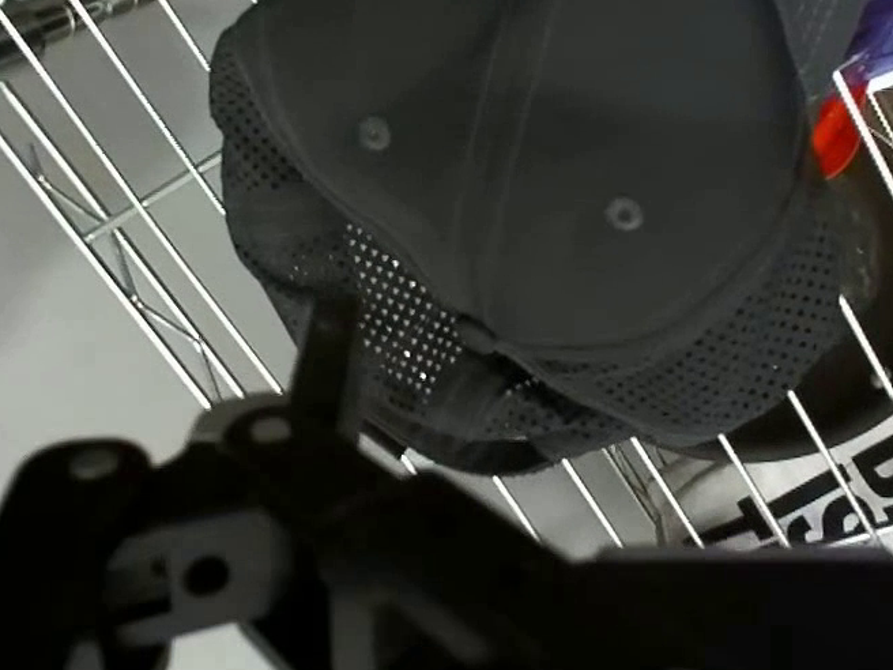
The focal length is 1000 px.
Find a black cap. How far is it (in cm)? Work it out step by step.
Pixel: (526, 68)
Edges: (237, 24), (807, 116)
Size in pixels = √((807 - 237)² + (116 - 24)²) = 577 px
Real size ≈ 14.1 cm
Distance = focal length · real size / size in pixels = 1000 · 14.1 / 577 = 24.4 cm
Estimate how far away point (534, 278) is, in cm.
24.8
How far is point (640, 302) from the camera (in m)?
0.247
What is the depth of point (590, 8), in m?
0.224
